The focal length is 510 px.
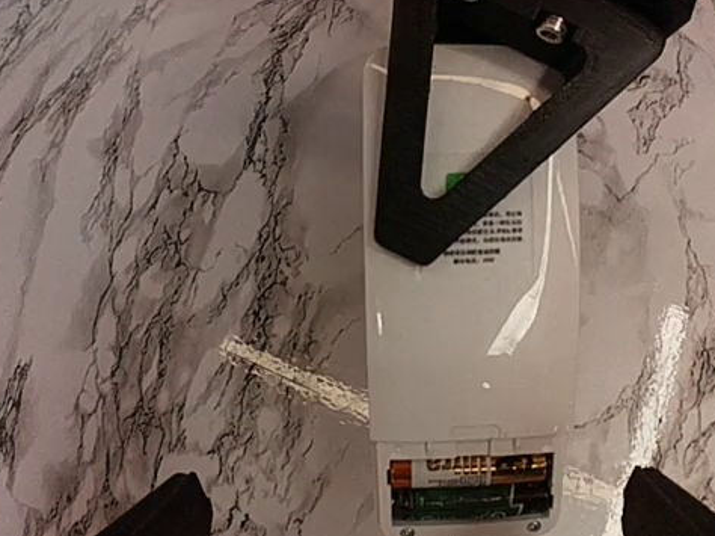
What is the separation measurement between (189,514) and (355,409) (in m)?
0.12

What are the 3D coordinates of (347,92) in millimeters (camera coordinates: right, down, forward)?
(-6, -93, 262)

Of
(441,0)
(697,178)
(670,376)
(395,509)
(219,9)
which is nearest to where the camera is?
(441,0)

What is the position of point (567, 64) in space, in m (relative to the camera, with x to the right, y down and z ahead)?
(0.048, -0.047, 0.105)

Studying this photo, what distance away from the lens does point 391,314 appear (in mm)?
123

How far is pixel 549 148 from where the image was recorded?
0.10 meters

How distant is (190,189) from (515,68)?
19.3 cm

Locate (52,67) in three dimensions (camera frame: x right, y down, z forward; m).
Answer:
(-0.238, -0.148, 0.323)

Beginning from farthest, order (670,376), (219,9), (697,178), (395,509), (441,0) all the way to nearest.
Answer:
(219,9) → (697,178) → (670,376) → (395,509) → (441,0)

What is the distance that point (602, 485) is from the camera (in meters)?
0.18

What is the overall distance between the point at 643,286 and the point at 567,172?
4.66 inches

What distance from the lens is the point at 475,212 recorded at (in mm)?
113

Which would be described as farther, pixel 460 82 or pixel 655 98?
pixel 655 98

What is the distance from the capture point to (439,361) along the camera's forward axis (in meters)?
0.12

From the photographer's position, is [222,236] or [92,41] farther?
[92,41]

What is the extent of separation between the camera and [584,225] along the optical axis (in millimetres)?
216

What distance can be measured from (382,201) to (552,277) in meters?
0.04

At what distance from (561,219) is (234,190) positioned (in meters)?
0.18

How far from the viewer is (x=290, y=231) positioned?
23.9 centimetres

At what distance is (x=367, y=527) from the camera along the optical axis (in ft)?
0.62

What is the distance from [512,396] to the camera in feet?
0.40

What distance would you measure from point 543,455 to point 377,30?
245 millimetres

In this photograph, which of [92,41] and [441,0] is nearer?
[441,0]
